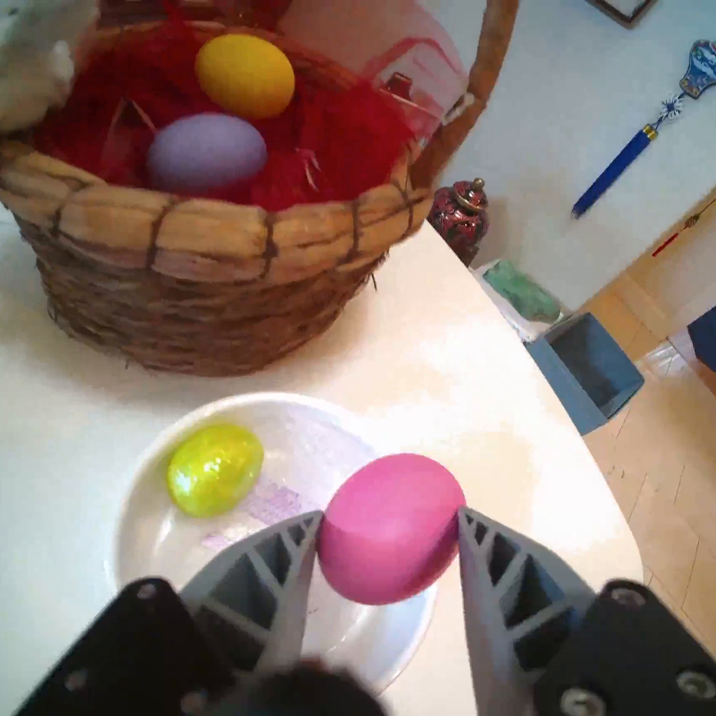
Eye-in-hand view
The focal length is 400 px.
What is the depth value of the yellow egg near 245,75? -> Around 7 in.
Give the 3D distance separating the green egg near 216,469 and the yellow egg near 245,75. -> Around 7 in.
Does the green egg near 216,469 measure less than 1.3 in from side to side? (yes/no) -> No.
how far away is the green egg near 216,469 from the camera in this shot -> Around 6 in.
